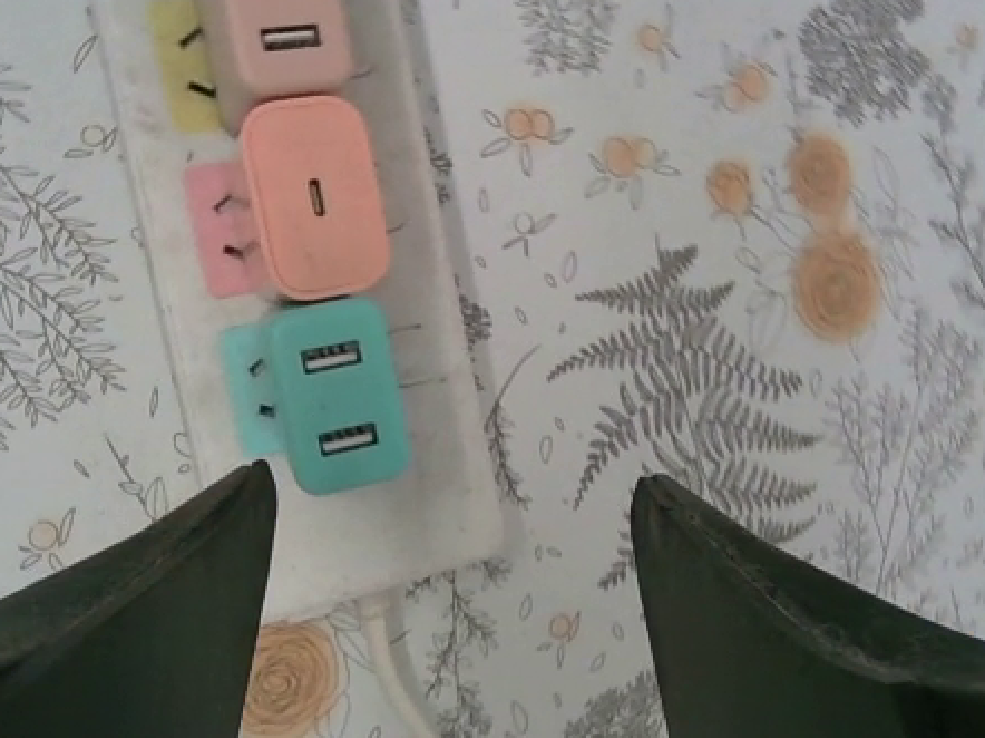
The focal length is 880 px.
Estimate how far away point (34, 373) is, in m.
0.24
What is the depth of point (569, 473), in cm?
28.8
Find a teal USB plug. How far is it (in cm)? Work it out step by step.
Position in the image: (310, 371)
Opposite edges: (298, 309), (334, 491)
Size in pixels = √((334 − 298)² + (491 − 309)²) = 186 px
Real size ≈ 4.1 cm
Distance from the camera = focal length × real size ÷ size in pixels = 880 × 4.1 ÷ 186 = 19.4 cm
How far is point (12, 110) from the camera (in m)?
0.23
